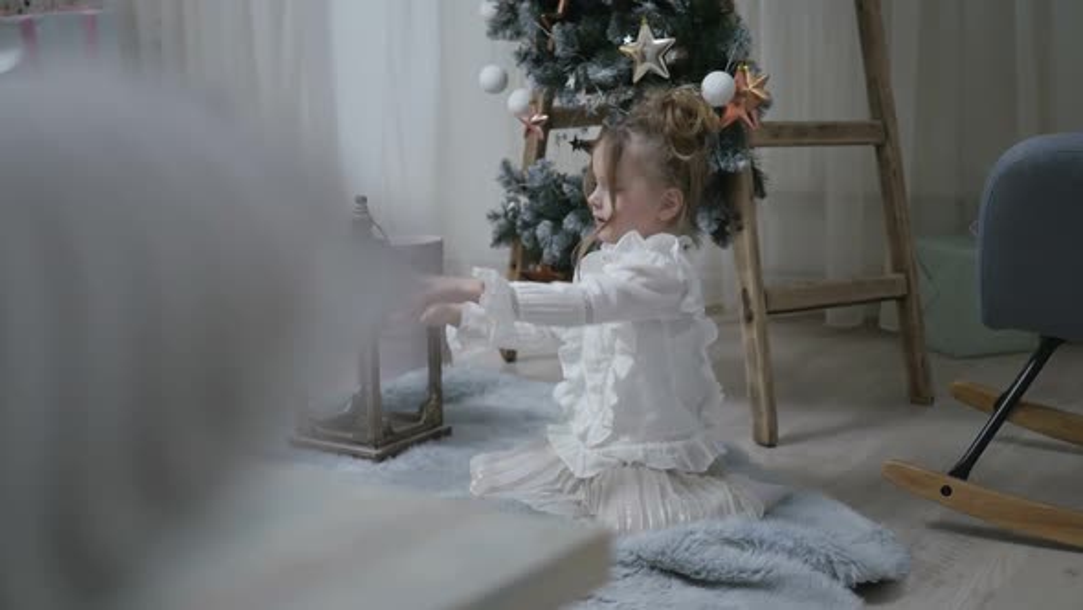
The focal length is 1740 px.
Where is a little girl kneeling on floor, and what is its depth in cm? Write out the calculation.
Location: (621, 342)
Edges: (610, 526), (650, 96)
Size in pixels = √((650 − 610)² + (526 − 96)²) = 432 px
Physical size ≈ 65.5 cm
Distance = focal length × physical size / size in pixels = 1740 × 65.5 / 432 = 263.8 cm
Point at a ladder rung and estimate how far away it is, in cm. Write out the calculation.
Location: (836, 293)
Edges: (766, 300), (905, 285)
Size in pixels = √((905 − 766)² + (300 − 285)²) = 140 px
Physical size ≈ 26.1 cm
Distance = focal length × physical size / size in pixels = 1740 × 26.1 / 140 = 324.4 cm
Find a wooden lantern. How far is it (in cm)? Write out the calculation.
Location: (369, 399)
Edges: (369, 458), (402, 245)
Size in pixels = √((402 − 369)² + (458 − 245)²) = 216 px
Physical size ≈ 36.5 cm
Distance = focal length × physical size / size in pixels = 1740 × 36.5 / 216 = 294.0 cm
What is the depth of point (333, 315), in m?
1.357
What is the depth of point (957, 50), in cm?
393.5
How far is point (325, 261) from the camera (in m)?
1.352
